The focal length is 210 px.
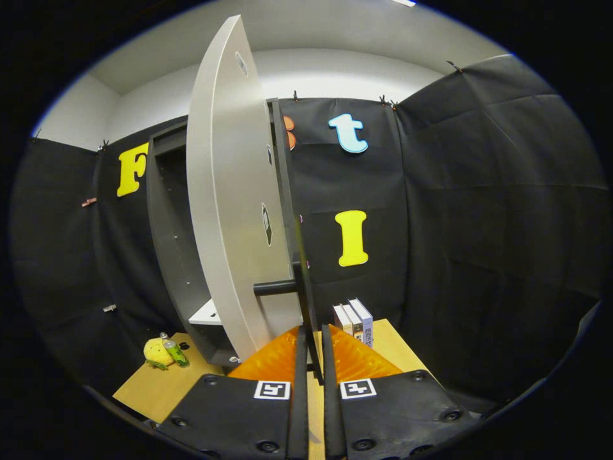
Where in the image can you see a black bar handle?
(304, 287)

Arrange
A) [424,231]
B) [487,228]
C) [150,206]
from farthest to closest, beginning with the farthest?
[424,231] → [487,228] → [150,206]

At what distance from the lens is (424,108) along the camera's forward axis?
2.544 feet

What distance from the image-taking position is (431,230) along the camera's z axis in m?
0.911

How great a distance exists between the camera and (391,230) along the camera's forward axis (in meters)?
1.033

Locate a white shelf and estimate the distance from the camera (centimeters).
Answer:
(208, 314), 52.9 centimeters

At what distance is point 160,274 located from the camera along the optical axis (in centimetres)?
86.0

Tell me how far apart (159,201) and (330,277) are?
0.825 meters

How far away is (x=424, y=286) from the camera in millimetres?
969

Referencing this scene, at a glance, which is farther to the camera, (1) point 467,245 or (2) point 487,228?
(1) point 467,245

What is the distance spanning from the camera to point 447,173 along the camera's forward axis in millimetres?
757

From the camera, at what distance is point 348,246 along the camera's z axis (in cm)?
100.1

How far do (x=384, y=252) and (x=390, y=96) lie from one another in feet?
3.758

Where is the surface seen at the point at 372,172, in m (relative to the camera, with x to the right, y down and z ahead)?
(0.336, -0.340, 1.003)

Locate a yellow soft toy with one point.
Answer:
(156, 352)

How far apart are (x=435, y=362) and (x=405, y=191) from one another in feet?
3.769

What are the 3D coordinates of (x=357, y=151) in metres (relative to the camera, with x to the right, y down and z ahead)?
(0.253, -0.458, 0.975)

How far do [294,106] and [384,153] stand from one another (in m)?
0.562

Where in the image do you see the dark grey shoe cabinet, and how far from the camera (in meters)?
(168,236), 0.509 meters

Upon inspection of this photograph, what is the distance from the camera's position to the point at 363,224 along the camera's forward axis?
100.7 centimetres

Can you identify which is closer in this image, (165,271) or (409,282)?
(165,271)
